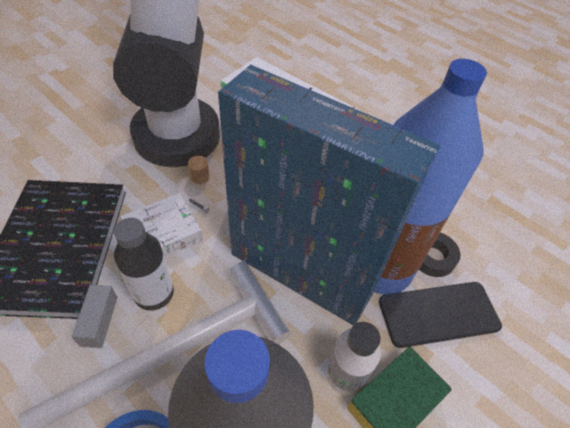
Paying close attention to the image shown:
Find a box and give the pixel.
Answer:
(169, 224)

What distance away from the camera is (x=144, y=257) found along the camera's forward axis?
0.469 m

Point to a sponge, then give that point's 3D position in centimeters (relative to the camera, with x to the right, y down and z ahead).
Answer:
(400, 394), at (12.2, 19.1, 46.8)

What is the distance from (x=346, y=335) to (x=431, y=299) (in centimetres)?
17.9

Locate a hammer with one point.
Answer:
[165,350]

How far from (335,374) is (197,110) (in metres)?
0.436

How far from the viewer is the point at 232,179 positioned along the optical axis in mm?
474

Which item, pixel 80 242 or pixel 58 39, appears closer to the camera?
pixel 80 242

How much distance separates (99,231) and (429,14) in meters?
0.875

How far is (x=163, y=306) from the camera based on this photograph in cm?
55.1

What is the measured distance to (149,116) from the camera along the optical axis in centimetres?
66.2

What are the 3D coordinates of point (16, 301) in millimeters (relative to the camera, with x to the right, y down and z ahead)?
(-321, 105, 528)

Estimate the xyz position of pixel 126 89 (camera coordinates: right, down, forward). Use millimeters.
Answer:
(-210, -165, 588)

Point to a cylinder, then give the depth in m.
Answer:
(199, 169), 0.653 m

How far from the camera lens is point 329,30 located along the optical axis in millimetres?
961

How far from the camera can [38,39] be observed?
88.5 centimetres

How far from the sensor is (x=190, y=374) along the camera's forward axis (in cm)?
25.5

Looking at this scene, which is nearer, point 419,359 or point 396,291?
point 419,359

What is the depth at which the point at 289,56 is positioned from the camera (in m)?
0.895

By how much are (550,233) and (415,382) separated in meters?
0.347
